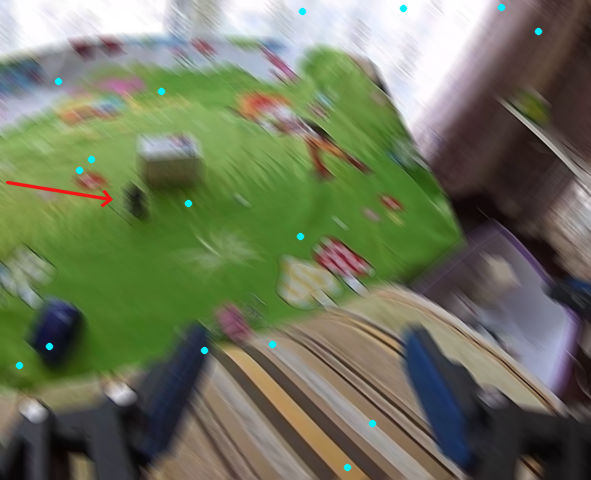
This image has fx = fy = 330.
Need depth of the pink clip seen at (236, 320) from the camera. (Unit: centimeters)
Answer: 26.6 cm
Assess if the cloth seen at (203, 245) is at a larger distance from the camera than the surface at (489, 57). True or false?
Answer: False
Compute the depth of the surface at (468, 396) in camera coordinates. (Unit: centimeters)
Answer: 7.1 cm
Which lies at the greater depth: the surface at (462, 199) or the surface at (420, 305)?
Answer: The surface at (462, 199)
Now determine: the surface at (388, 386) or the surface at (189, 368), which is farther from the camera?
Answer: The surface at (388, 386)
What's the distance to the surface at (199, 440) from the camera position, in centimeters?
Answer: 14.0 cm
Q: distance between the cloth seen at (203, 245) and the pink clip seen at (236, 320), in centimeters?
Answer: 9.7 cm
